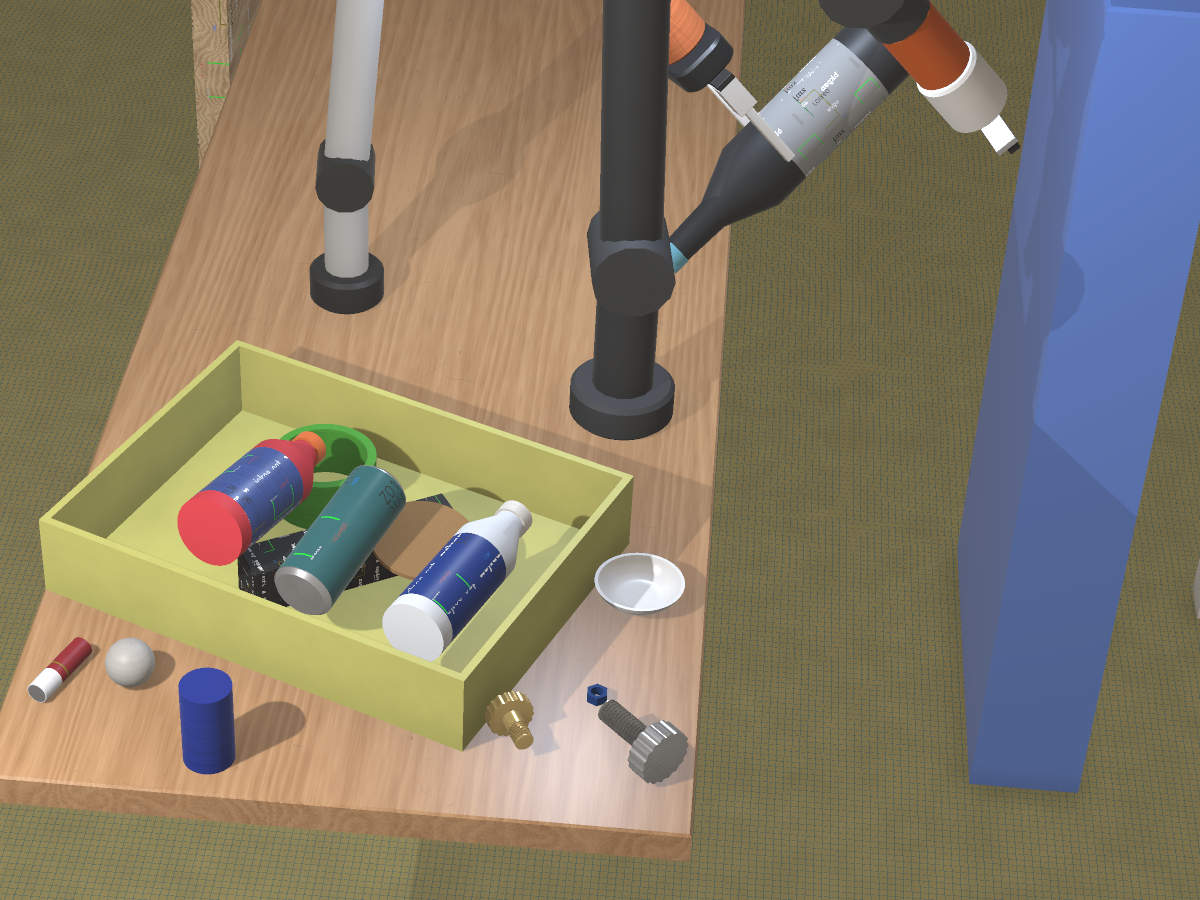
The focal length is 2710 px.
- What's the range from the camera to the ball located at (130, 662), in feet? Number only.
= 7.1
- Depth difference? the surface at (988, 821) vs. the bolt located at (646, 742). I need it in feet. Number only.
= 4.3
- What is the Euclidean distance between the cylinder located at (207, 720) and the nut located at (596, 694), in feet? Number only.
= 1.1
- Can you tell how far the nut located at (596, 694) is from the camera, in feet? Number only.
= 7.2
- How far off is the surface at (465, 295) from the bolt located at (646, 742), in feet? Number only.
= 2.3
